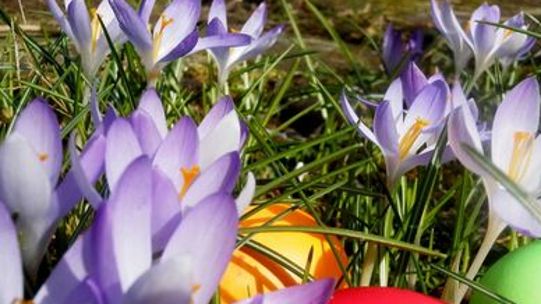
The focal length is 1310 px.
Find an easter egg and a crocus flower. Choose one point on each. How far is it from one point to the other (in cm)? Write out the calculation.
Easter egg: pixel (285, 244), depth ≈ 38.5 cm
Crocus flower: pixel (180, 285), depth ≈ 24.9 cm
Difference across the image ≈ 1.5 cm
Depth difference = 38.5 - 24.9 = 13.6 cm
Distance = sqrt(difference across the image^2 + depth difference^2) = sqrt(1.5^2 + 13.6^2) = 13.7 cm
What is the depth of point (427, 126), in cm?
38.8
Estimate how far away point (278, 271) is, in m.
0.377
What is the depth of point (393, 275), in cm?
40.1
